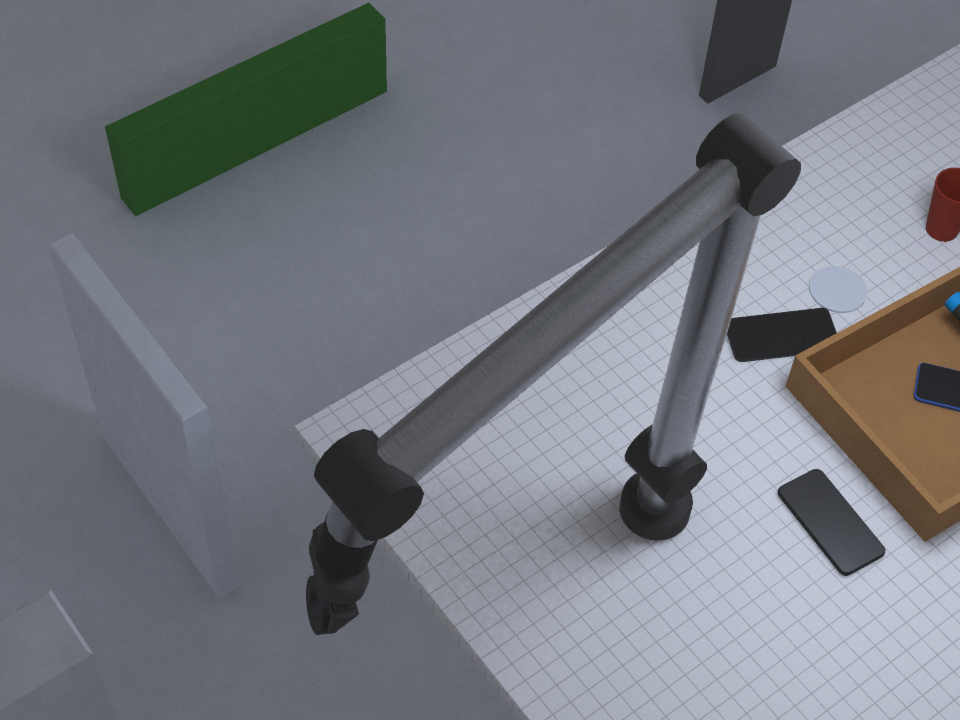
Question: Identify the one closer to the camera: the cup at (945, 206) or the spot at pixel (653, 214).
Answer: The spot at pixel (653, 214)

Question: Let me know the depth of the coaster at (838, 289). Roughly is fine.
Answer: Roughly 8ft

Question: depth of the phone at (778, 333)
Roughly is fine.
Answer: Roughly 8ft

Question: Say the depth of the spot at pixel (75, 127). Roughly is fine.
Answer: Roughly 13ft

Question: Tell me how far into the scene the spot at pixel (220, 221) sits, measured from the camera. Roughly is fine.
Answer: Roughly 12ft

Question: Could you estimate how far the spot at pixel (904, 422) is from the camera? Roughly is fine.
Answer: Roughly 8ft

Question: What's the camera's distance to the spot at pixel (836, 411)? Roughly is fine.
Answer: Roughly 7ft

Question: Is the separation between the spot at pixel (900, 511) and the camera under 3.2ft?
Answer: No

